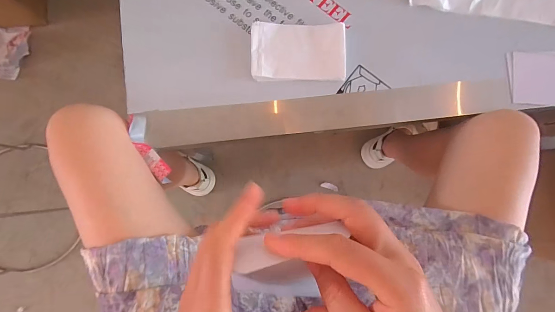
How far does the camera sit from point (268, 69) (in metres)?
0.413

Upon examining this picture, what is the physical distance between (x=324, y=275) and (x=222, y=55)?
0.345 metres

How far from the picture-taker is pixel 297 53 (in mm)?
423

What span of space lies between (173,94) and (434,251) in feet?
1.283

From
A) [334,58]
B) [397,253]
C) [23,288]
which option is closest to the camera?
[397,253]

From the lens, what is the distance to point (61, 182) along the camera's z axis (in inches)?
13.13

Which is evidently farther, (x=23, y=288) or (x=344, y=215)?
(x=23, y=288)

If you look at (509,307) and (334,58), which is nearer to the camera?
(509,307)

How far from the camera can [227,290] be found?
6.89 inches

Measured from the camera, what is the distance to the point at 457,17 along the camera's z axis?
46.0 cm

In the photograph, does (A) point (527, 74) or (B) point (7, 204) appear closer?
(A) point (527, 74)

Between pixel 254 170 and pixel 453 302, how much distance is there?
650 mm

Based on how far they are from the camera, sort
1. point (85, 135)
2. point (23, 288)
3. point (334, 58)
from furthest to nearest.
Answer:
1. point (23, 288)
2. point (334, 58)
3. point (85, 135)

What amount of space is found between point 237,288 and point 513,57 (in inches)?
20.77

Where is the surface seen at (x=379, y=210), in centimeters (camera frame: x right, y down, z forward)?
(13.4, 7.2, 38.5)

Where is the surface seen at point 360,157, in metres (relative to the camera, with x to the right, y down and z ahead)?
(0.252, 0.005, 0.890)

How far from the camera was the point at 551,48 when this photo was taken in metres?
0.459

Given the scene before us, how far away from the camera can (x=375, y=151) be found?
0.834 m

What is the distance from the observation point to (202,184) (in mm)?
773

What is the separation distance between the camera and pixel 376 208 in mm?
388

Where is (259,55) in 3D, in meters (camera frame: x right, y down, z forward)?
(-0.025, -0.142, 0.412)

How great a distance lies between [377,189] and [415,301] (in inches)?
30.29

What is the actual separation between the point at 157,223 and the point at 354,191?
0.659 m
